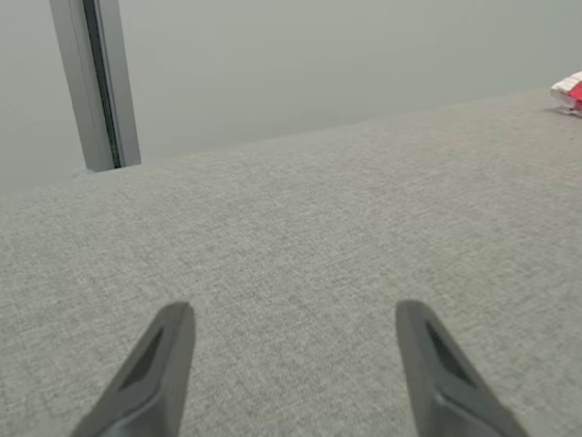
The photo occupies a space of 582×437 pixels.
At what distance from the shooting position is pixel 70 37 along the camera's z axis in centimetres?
55.0

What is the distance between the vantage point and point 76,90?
0.57 meters

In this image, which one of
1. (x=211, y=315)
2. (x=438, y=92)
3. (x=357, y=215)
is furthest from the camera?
(x=438, y=92)

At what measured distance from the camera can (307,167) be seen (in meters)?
0.28

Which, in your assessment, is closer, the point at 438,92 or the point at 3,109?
the point at 3,109

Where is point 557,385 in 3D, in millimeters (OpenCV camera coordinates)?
(74, 46, 134)

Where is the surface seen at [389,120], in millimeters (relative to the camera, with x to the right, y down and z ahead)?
(71, -70, 374)

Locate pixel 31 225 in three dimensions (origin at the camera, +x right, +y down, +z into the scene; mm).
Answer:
(-116, 3, 229)

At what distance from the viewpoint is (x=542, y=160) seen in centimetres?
28.7

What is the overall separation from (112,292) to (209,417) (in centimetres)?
6.9

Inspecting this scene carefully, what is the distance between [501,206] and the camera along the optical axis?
23.2cm

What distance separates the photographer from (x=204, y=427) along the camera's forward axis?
0.12 metres

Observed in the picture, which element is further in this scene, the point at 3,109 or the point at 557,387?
the point at 3,109

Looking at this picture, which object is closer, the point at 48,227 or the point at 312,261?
the point at 312,261

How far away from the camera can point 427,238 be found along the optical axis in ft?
0.67

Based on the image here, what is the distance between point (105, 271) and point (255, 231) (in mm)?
61

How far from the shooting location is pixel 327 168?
28.1cm

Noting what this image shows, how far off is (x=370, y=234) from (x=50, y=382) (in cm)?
12.9

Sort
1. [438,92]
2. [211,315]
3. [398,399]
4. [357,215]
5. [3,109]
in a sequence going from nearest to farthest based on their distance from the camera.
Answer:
[398,399] < [211,315] < [357,215] < [3,109] < [438,92]

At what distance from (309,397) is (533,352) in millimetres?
70

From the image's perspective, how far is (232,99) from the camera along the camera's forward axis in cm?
65.0

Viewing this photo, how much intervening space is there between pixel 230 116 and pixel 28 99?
227mm
